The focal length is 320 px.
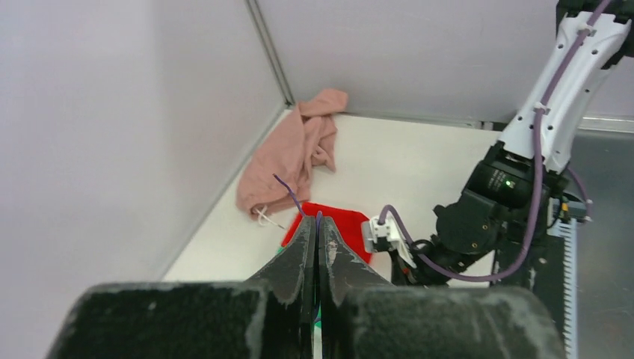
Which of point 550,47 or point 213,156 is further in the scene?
point 213,156

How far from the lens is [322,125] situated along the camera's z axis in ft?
3.204

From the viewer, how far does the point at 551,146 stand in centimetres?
36.5

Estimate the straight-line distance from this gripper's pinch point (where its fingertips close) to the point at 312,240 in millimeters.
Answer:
40

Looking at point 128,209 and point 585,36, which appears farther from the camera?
point 128,209

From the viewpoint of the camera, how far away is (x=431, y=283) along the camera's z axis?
40.4cm

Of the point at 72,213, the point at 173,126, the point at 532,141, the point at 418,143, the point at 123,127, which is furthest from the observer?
the point at 418,143

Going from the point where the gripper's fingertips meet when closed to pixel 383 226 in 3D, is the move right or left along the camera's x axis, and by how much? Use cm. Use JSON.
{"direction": "right", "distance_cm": 7.9}

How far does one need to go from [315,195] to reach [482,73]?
1.751ft

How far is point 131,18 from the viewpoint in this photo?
65.5cm

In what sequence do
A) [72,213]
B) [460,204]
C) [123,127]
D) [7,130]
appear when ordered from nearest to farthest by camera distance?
[460,204] < [7,130] < [72,213] < [123,127]

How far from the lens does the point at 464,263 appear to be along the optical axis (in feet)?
1.325

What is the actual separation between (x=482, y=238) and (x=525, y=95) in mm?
662

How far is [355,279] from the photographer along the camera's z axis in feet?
0.256

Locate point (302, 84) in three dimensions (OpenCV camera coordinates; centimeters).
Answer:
(-6.7, -32.8, 109.8)

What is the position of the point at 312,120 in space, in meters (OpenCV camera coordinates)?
(-0.028, -0.182, 0.986)

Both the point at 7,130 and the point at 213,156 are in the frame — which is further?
the point at 213,156

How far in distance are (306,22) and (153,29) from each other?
0.406 m

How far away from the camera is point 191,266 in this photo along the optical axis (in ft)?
2.623

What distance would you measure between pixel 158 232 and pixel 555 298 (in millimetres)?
849

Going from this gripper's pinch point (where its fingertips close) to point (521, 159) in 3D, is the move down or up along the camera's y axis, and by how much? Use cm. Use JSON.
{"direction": "up", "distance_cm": 4.4}

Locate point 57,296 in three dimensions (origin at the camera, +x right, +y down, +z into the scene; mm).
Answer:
(-508, 222, 613)

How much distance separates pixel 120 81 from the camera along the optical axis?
25.78 inches

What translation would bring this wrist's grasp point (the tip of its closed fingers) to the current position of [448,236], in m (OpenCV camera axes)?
(0.142, 0.044, 0.208)

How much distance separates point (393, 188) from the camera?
79.8cm

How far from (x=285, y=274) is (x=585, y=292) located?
689 millimetres

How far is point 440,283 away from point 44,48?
723 millimetres
